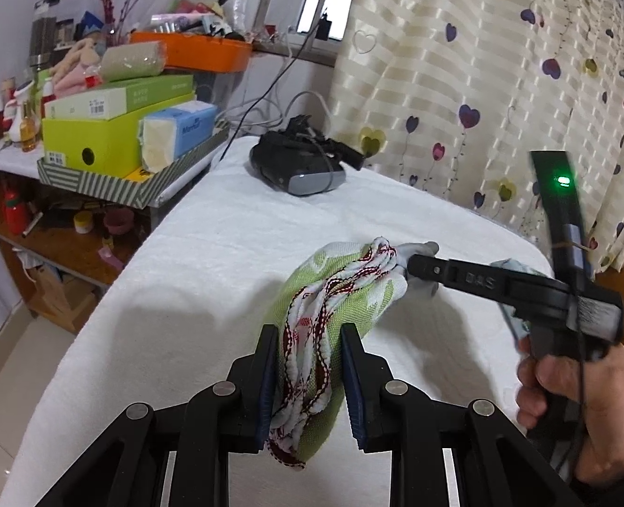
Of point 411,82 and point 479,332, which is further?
point 411,82

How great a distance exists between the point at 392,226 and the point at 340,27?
1.989 ft

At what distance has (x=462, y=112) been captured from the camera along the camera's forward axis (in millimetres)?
640

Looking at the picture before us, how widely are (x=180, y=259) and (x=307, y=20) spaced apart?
0.74 m

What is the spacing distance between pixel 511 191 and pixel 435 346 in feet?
2.44

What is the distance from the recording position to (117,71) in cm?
34.2

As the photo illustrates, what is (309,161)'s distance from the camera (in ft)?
1.25

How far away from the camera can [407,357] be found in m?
0.23

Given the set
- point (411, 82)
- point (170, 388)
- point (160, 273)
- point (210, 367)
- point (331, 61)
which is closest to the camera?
point (170, 388)

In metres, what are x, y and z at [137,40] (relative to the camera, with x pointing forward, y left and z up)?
(0.431, 0.389, 0.483)

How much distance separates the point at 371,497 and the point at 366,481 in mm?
13

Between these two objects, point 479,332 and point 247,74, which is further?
point 247,74

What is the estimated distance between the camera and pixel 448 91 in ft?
1.94

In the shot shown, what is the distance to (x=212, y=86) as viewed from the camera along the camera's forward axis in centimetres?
56.4

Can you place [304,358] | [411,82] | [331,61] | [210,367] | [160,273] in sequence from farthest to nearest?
[331,61]
[411,82]
[160,273]
[210,367]
[304,358]

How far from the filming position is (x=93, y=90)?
0.26 metres

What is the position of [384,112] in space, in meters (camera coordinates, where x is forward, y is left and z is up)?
(0.608, -0.170, 0.330)

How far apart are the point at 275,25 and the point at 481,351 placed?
86.3cm

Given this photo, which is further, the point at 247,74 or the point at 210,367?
the point at 247,74

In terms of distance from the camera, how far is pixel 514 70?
48.9 centimetres

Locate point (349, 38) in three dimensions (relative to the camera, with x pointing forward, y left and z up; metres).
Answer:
(0.461, -0.078, 0.428)

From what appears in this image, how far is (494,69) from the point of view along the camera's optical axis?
52.5cm

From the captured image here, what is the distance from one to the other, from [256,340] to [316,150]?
11.20 inches
